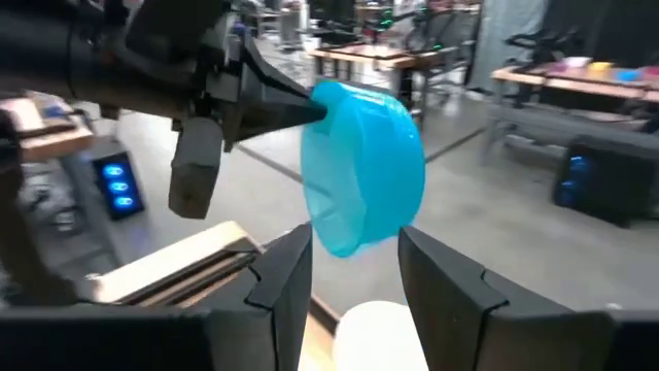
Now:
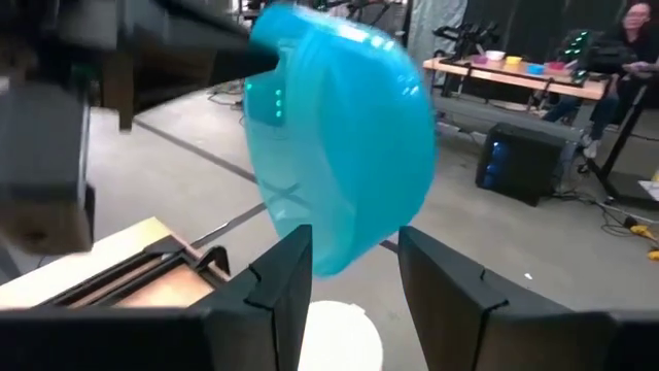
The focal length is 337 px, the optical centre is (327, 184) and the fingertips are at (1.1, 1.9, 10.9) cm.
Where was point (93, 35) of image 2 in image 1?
[224, 95]
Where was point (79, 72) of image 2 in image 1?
[216, 115]
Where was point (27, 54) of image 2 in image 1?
[189, 104]
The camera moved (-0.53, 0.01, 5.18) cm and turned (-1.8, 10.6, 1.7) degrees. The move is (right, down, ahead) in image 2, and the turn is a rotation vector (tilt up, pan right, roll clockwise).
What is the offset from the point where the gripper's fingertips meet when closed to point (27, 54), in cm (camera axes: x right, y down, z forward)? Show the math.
Match in image 1: (189, 104)
Lens distortion: small
Corrected for the turn = (189, 104) rotated by (1.8, -10.6, -1.7) degrees = (105, 89)
Disparity in x = 105 - 27 = 78 px
Pixels from centre = 105 - 327 = -222 px
Depth = (focal length * move right - pixels from centre * move ahead) / disparity = (337 * (-0.53) - (-222) * 5.18) / 78 = (-178.61 - (-1149.96)) / 78 = 971.35 / 78 = 12.5 cm
Right of the camera ~ -11.3 cm
Down from the camera ~ -4.9 cm
From the fingertips = (right, down, depth) - fingertips = (-11.3, -4.9, 12.5) - (1.1, 1.9, 10.9) = (-12.4, -6.8, 1.6) cm
If I closed now, would that point be between the fingertips? no
